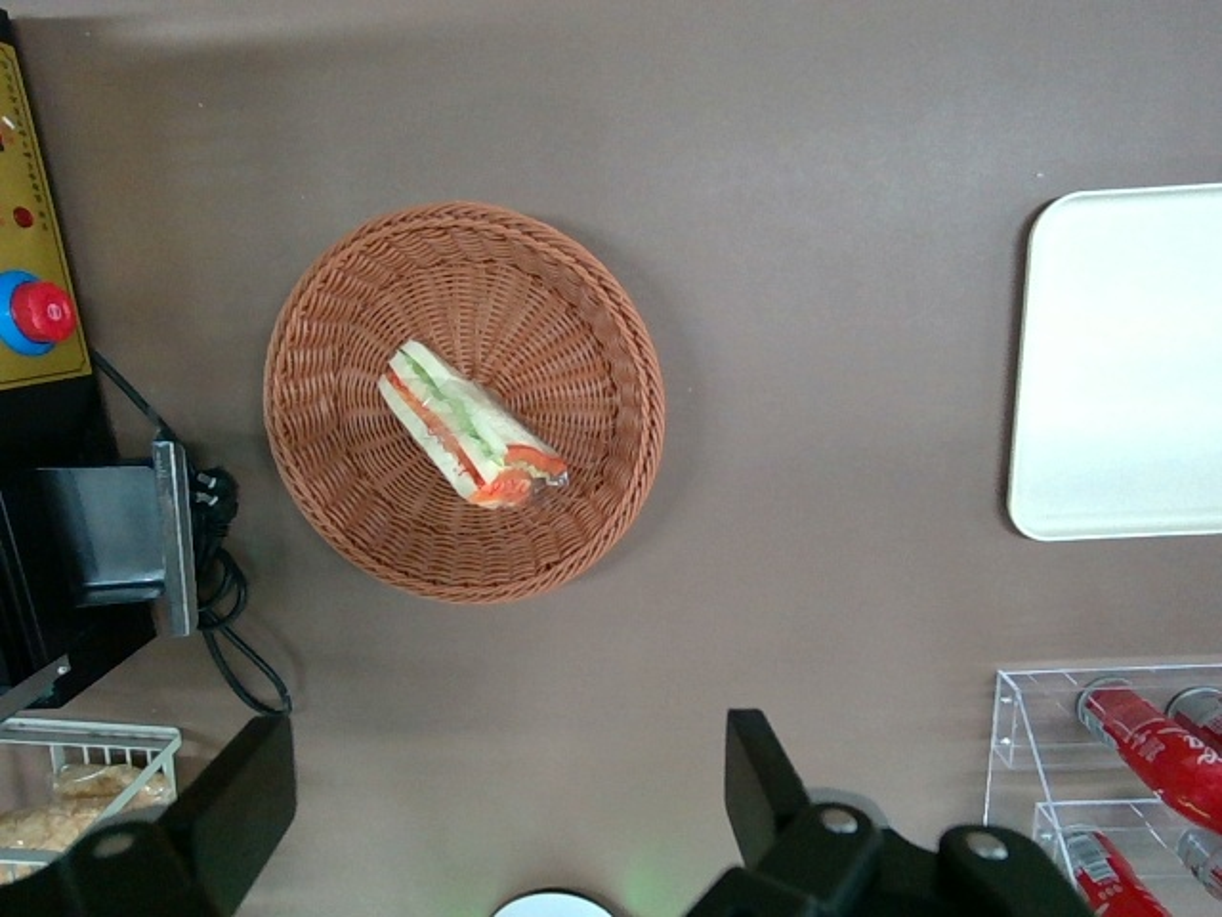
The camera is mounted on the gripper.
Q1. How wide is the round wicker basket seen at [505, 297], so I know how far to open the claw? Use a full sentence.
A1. The width across the round wicker basket seen at [505, 297] works out to 290mm.

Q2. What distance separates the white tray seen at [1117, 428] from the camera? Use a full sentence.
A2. The depth of the white tray seen at [1117, 428] is 573mm.

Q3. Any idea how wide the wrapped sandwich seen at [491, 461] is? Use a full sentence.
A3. To fit around the wrapped sandwich seen at [491, 461], the fingers should spread 58mm.

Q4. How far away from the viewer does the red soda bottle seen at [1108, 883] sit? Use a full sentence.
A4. The depth of the red soda bottle seen at [1108, 883] is 514mm.

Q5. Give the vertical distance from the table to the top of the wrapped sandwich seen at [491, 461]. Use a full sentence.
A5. The top of the wrapped sandwich seen at [491, 461] is 127mm above the table.

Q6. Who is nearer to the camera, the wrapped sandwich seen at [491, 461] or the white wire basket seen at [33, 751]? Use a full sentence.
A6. Of the wrapped sandwich seen at [491, 461] and the white wire basket seen at [33, 751], the one in front from the camera's view is the wrapped sandwich.

